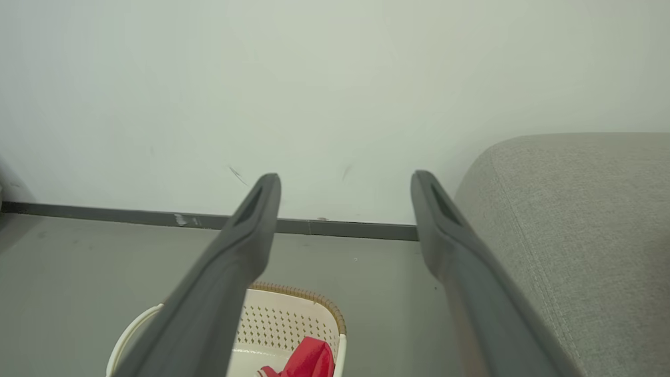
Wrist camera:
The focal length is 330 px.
Between the spot at (367, 280) and the basket at pixel (291, 322), the one closer to the camera is the basket at pixel (291, 322).
The straight-line distance between the basket at pixel (291, 322) and the spot at (63, 7) is 72.5 cm.
In this image, the depth of the spot at (514, 254) is roughly 32.6 cm.
The camera's distance to the spot at (305, 216) comes out to 80.0 cm.
The distance from the spot at (367, 280) to the spot at (303, 59) is 46.0 cm.
Measured point to point, the spot at (546, 129) and the spot at (664, 151) are 21.1 cm apart.
From the camera's viewpoint, the farther of the spot at (63, 7) and the spot at (664, 151) is the spot at (63, 7).
From the lens, the spot at (546, 129) is about 56.3 cm away.
